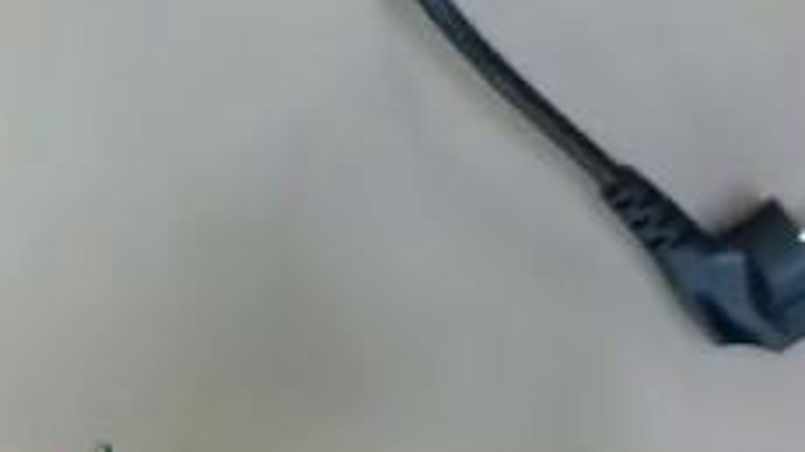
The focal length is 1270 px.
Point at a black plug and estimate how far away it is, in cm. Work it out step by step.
Pixel: (764, 282)
Endpoints: (728, 345), (747, 214)
Size in the image = √((747 − 728)² + (345 − 214)²) = 132 px
Physical size ≈ 3.3 cm
Distance from the camera = focal length × physical size / size in the image = 1270 × 3.3 / 132 = 31.8 cm
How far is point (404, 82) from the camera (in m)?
0.322
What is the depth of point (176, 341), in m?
0.310
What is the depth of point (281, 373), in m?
0.313
